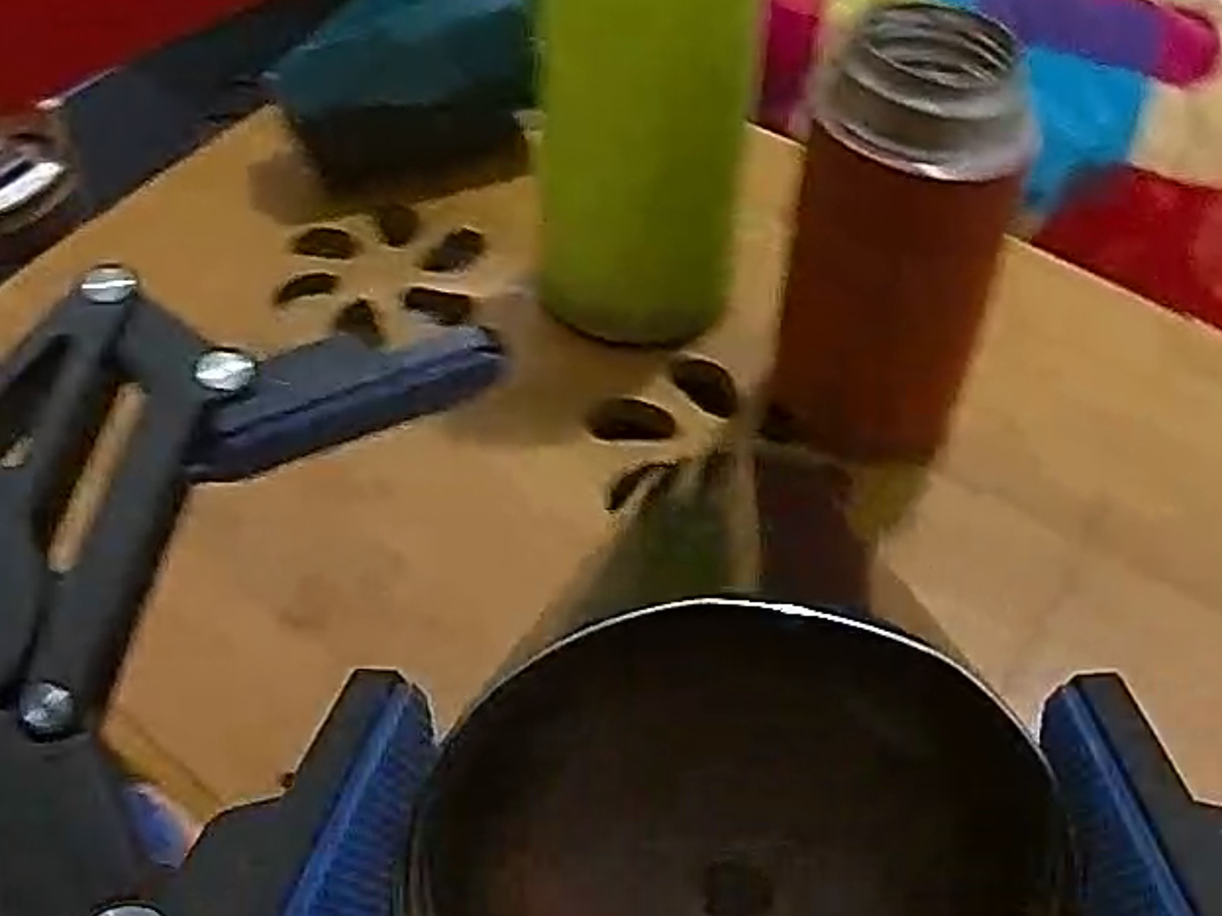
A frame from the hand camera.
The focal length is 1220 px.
Is pulling the red-brown flask to the left in the photo a way to move it away from the green bottle at 654,59?
No

Under the convention that brightness falls off with distance from the lens in a depth image, which object shows up more brightly, the dark metal cup or the red-brown flask?
The dark metal cup

Which side of the green bottle at 654,59 is the midpoint between the green bottle at 654,59 and the red-brown flask, left or right?
Right

If the camera fired its flash, would the dark metal cup catch more of that light than the green bottle at 654,59?
Yes

